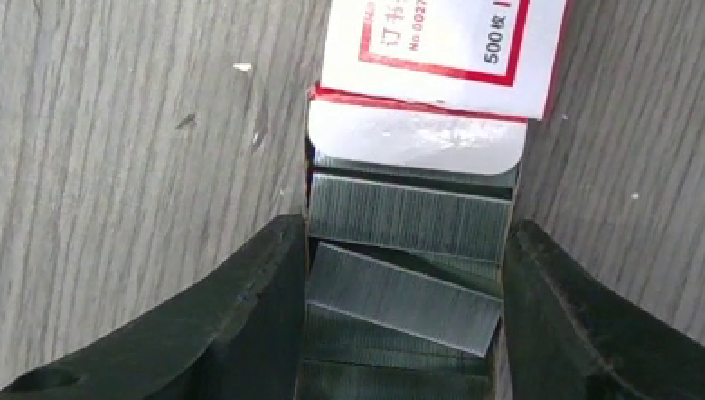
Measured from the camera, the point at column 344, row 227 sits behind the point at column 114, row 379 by 2.4 inches.
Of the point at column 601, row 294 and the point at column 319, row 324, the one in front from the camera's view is the point at column 601, row 294.
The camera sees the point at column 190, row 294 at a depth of 4.2 inches.
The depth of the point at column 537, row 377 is 3.7 inches.
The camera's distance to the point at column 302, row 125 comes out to 5.8 inches.
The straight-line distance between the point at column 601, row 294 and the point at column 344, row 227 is 2.0 inches.
